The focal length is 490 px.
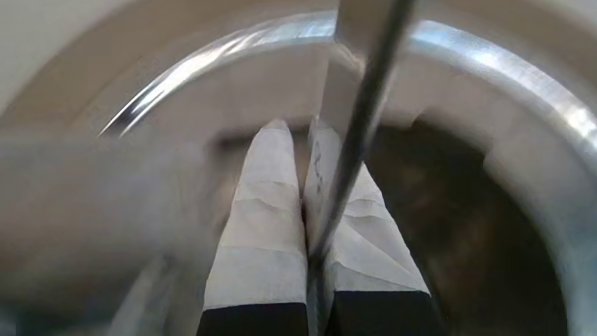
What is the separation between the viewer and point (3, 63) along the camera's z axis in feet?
0.69

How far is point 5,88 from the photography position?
0.671 ft

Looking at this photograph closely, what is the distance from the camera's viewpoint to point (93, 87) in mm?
206

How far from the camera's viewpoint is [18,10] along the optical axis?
8.76 inches

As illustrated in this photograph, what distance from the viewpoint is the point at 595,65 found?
234 millimetres

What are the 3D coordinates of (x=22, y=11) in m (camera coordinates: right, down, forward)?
(-0.133, -0.076, 0.222)

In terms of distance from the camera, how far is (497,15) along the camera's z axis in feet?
0.80

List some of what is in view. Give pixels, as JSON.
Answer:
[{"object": "lid", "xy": [0, 224]}, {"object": "thin hook-tipped ladle handle", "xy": [375, 37]}]

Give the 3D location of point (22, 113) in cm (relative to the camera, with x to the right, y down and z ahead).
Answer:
(-11.8, -2.3, 19.9)

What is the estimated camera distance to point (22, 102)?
0.20m

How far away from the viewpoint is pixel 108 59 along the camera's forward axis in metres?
0.21
